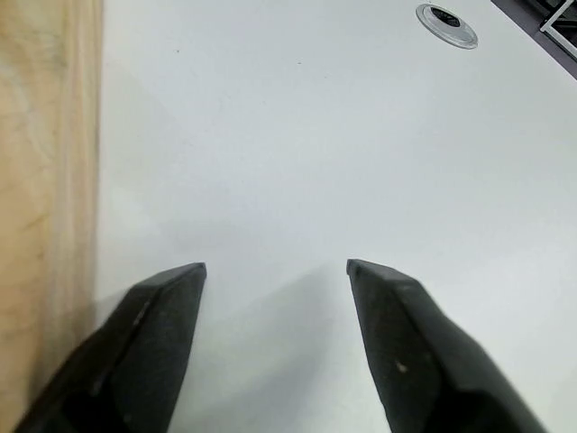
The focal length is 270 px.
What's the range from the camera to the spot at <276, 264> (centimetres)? 12.0 cm
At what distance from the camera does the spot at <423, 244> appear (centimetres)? 14.4 cm
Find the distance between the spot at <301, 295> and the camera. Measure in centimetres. 11.6 cm
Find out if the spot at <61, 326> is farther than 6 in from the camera no
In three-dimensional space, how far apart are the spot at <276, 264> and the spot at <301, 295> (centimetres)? 1.7 cm
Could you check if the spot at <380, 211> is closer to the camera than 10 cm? no
